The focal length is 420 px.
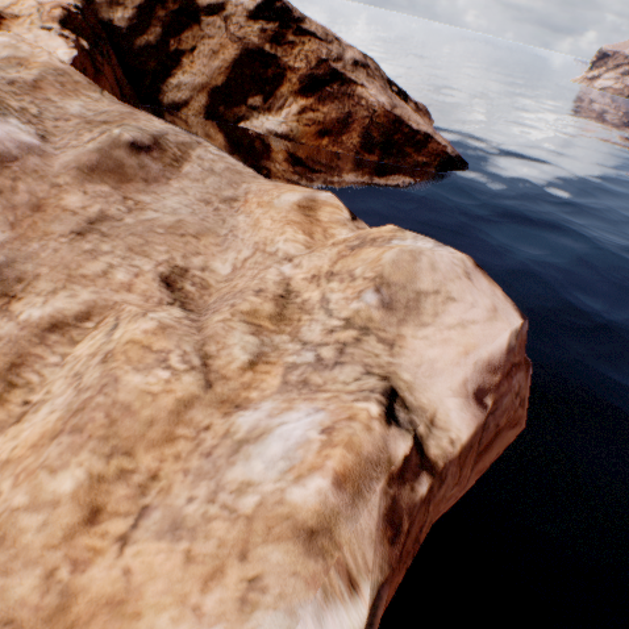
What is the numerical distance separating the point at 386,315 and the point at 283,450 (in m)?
3.02

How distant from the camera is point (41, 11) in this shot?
24.2 metres

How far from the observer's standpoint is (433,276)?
23.2 ft

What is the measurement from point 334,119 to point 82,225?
3204 centimetres

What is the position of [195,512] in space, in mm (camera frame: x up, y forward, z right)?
(-2045, 4384, -1232)

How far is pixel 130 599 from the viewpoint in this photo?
158 inches

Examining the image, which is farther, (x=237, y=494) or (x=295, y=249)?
(x=295, y=249)

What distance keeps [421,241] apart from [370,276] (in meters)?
1.42

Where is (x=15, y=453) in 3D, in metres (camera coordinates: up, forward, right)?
(-1.74, 5.34, -3.76)

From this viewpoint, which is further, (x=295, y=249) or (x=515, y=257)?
(x=515, y=257)

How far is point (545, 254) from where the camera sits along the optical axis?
91.4 feet

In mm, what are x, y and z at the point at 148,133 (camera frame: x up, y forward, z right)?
(4296, 10001, -3939)

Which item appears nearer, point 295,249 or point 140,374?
point 140,374

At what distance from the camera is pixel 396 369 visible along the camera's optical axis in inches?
237

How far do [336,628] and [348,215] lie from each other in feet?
26.5

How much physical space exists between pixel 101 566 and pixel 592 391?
63.9 ft

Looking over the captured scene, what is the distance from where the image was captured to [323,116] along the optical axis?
118 ft

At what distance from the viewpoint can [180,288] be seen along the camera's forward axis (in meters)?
7.87

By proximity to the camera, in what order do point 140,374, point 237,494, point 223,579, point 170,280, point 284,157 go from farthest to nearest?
point 284,157 → point 170,280 → point 140,374 → point 237,494 → point 223,579

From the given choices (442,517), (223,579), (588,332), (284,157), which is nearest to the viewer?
(223,579)

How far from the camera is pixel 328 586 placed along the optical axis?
3.72 metres

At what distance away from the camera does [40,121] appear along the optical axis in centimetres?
965

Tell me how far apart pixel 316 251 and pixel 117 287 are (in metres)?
3.74
